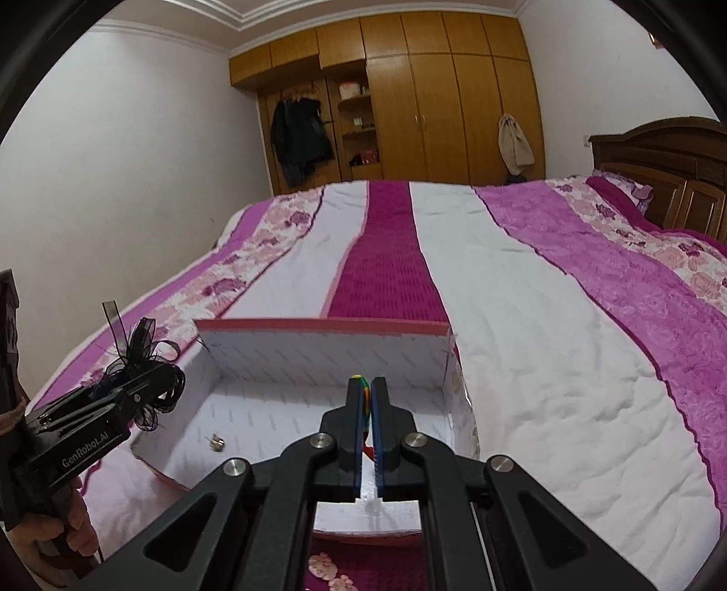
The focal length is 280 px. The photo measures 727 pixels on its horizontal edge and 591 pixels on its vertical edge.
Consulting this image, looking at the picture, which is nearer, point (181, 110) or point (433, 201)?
point (433, 201)

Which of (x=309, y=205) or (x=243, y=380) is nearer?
(x=243, y=380)

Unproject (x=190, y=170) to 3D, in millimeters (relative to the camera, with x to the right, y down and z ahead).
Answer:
(-1392, -1160, 1695)

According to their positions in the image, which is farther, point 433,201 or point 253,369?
point 433,201

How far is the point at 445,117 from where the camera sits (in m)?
1.905

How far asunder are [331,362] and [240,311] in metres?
0.277

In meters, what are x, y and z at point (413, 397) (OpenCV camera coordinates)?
(0.047, 0.079, 0.257)

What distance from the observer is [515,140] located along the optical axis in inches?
71.47

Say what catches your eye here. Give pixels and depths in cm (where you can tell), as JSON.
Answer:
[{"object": "multicoloured string bracelet", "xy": [367, 399]}, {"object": "wooden headboard", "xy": [659, 159]}, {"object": "small metal earring", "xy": [217, 442], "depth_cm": 21.9}, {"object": "box", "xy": [327, 350], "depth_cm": 25.9}]

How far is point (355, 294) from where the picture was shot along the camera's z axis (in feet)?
1.519

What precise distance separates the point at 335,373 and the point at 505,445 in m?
0.175

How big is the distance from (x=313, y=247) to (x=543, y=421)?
68.7 cm

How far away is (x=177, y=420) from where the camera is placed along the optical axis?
22.8 cm

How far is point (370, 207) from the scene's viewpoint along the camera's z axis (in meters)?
1.033

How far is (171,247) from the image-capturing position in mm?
1623

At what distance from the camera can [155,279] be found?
148.9cm

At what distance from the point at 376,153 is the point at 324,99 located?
38.07 inches

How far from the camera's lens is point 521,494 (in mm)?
52
